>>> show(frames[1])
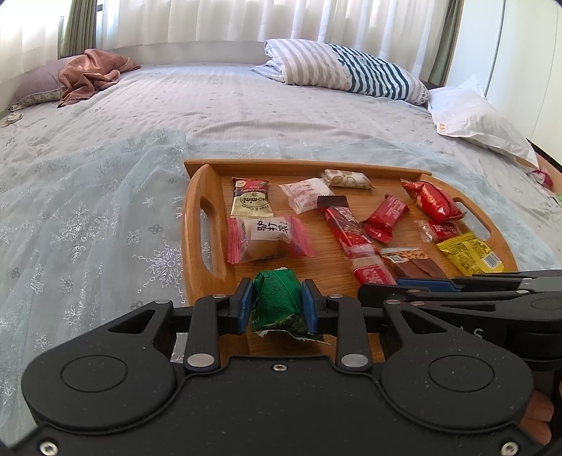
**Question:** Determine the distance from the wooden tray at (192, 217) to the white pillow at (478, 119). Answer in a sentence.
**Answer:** That's roughly 104.7 cm.

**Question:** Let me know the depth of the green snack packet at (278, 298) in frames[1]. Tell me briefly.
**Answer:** Close to 13.7 cm.

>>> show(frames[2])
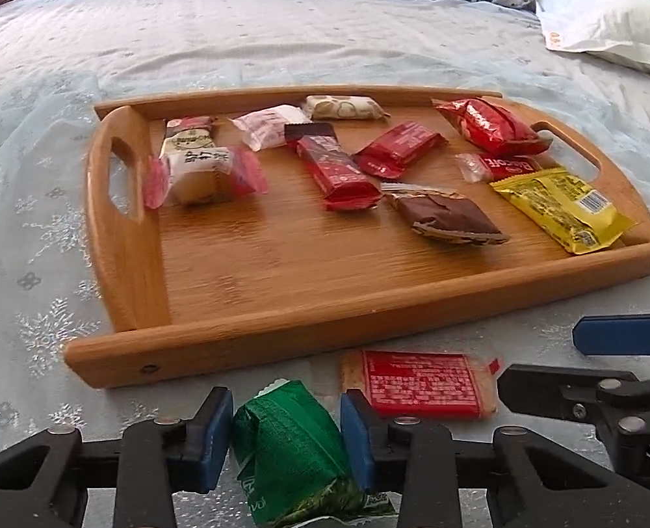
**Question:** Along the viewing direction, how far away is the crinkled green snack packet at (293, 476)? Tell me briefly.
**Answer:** Around 12.7 cm.

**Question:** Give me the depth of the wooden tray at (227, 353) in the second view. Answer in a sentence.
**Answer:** I'd estimate 18.0 cm.

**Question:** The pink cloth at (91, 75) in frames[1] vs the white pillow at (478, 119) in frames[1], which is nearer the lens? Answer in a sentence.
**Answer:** It's the pink cloth.

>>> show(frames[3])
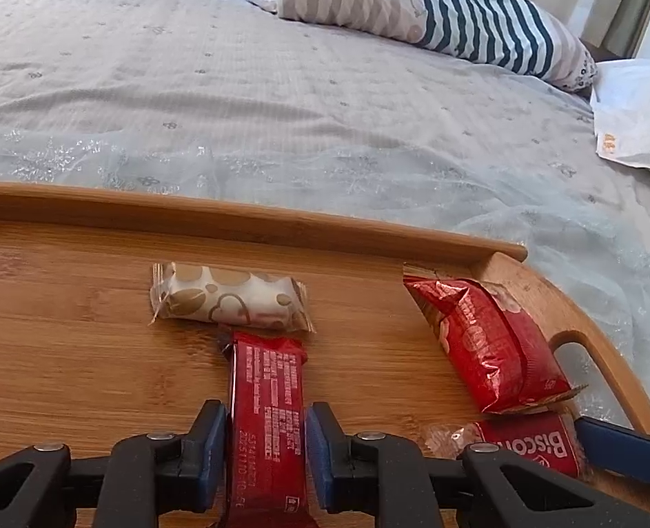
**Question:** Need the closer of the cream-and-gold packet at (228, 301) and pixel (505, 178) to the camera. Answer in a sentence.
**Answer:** That's the cream-and-gold packet at (228, 301).

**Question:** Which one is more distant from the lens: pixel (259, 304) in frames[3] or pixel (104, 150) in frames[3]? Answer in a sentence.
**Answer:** That's pixel (104, 150) in frames[3].

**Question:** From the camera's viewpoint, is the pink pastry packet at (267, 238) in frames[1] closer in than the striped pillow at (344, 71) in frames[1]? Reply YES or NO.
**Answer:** YES

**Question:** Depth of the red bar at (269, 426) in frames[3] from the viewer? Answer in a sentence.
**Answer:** I'd say 15.8 cm.

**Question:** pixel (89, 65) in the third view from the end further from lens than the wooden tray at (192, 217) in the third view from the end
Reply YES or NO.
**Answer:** YES

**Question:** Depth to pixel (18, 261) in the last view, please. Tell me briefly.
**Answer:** Depth: 19.9 cm.

